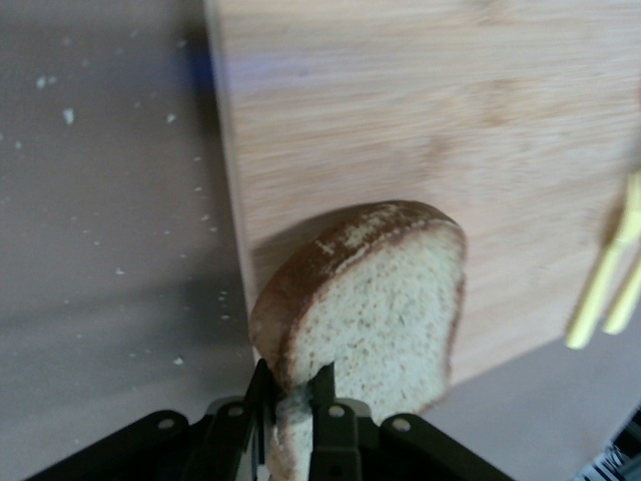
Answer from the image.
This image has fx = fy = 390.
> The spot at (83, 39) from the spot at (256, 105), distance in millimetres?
About 49 millimeters.
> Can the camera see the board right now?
Yes
